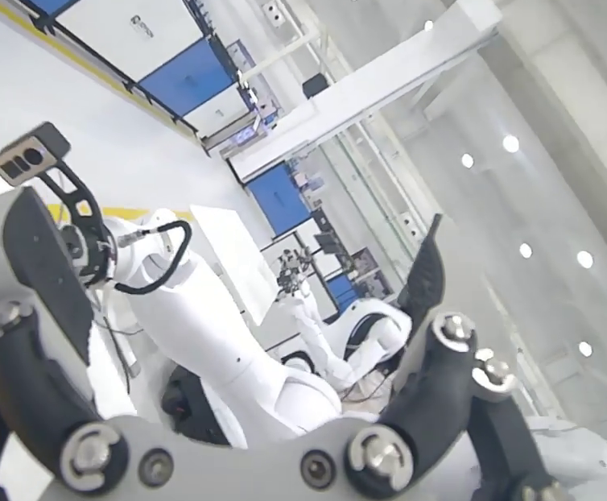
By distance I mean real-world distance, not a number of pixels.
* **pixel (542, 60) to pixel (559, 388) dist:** 4.87 m
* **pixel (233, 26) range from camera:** 5.32 m
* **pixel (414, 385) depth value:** 0.08 m
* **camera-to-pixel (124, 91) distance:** 3.51 m
